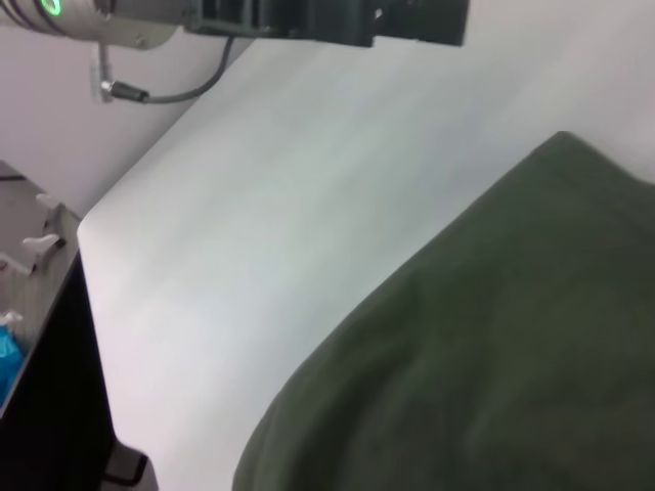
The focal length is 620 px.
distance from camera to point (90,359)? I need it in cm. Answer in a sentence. The distance from the camera to point (90,359) is 68.0cm.
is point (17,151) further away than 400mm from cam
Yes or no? Yes.
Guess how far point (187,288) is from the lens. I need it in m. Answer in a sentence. Measured from the camera, point (187,288) is 0.486m away.
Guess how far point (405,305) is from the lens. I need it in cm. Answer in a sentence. The distance between the lens and point (405,305) is 28.2cm.
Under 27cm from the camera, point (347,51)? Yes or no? No.
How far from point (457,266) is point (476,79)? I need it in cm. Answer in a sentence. The straight-line distance between point (476,79) and point (457,266) is 19.4cm.
